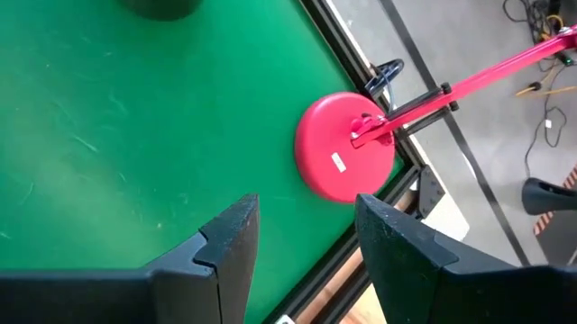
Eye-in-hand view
Q: how far away is pixel <27, 114> from the camera in this shot
Answer in cm. Tell me briefly.
A: Pixel <27, 114> sits about 27.2 cm away.
Q: What depth does the camera see pixel <87, 73> at in cm? Tell me briefly.
A: About 29.1 cm.
Q: quick q: pixel <29, 155> under 60 cm from the cam? (yes/no)
A: yes
Q: farther from camera: pixel <359, 37> or pixel <79, 301>? Tell me briefly.
A: The farther one is pixel <359, 37>.
